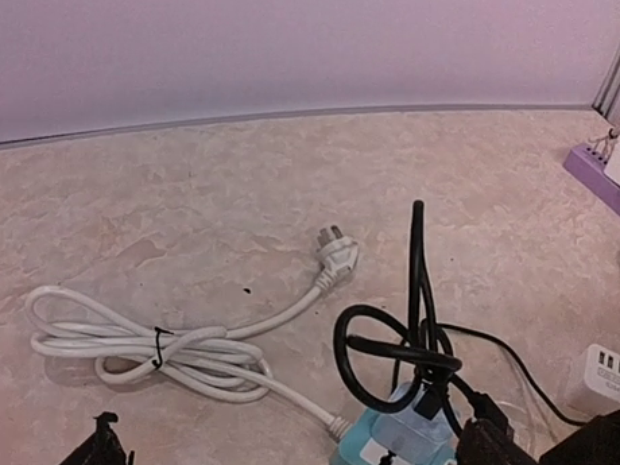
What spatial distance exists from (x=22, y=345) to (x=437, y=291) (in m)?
0.351

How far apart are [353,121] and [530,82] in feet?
1.157

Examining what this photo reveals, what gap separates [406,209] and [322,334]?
7.08 inches

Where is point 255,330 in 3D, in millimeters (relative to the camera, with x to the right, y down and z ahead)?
(-41, 75, 358)

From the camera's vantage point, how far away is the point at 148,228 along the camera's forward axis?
421mm

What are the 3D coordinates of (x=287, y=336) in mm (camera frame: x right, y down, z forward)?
(-17, 80, 362)

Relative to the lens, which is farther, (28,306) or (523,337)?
(523,337)

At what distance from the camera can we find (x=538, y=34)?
0.644 metres

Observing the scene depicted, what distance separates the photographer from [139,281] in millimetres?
379

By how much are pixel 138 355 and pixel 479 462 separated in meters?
0.275

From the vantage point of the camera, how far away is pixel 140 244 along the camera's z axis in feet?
1.335

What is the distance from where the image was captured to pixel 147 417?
299 millimetres

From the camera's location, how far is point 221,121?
1.877 feet

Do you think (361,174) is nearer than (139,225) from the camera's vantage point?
No

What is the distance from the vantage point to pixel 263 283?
1.296 ft

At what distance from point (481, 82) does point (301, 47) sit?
0.305 meters

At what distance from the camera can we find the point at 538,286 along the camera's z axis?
1.408 ft

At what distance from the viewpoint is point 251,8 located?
1.650 feet

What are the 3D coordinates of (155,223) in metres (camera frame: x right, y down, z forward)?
(-0.143, -0.008, 0.428)

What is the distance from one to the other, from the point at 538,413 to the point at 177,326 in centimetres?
29.4

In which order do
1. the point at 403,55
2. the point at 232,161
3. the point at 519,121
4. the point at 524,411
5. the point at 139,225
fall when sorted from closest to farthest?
the point at 524,411, the point at 139,225, the point at 232,161, the point at 403,55, the point at 519,121

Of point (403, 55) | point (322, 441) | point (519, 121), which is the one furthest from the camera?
point (519, 121)
